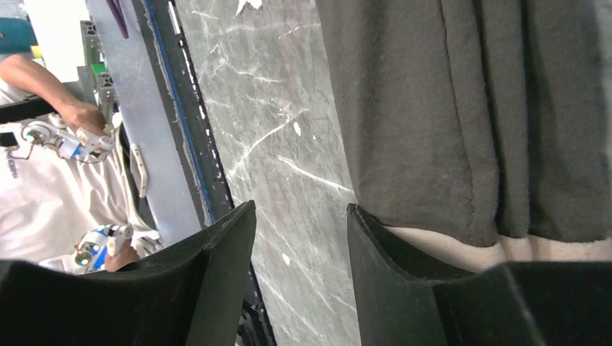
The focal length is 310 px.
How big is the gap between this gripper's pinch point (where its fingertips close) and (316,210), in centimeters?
3.9

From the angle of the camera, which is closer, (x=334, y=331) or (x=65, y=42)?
(x=334, y=331)

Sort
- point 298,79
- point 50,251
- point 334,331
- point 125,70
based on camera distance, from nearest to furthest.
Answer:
point 298,79
point 334,331
point 125,70
point 50,251

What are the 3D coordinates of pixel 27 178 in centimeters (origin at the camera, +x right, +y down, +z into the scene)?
(-84.6, 2.0, 92.3)

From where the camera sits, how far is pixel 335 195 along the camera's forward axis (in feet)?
0.557

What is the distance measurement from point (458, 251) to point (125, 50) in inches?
22.25

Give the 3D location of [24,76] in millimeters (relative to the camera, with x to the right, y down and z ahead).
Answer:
(-801, -265, 866)

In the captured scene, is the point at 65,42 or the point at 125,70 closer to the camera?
the point at 125,70

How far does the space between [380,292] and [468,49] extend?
0.212 feet

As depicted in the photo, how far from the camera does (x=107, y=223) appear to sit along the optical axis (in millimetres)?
996

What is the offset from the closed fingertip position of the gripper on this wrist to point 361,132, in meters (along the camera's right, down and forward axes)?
(0.025, -0.033, -0.029)

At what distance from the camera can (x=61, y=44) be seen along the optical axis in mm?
2155

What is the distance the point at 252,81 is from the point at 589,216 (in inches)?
7.26

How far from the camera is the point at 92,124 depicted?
2.844ft

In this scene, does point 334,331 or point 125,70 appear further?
point 125,70

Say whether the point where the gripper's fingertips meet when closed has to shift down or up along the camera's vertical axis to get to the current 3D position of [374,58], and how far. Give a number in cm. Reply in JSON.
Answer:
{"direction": "up", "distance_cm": 5.8}

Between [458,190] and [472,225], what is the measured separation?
11mm

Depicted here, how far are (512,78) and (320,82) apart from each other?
0.095 m

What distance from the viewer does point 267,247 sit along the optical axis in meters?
0.258

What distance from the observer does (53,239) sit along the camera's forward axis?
94.4cm

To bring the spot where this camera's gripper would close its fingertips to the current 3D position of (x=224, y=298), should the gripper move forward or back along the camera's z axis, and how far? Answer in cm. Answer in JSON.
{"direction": "back", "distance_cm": 5.2}

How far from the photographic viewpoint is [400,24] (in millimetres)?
99

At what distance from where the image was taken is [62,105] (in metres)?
0.860

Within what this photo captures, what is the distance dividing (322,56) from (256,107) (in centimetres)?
7.8

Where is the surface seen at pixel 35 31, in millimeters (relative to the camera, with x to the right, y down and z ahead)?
(-1886, -956, 2115)

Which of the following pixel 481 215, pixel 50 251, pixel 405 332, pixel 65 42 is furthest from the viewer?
pixel 65 42

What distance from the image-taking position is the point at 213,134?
0.947ft
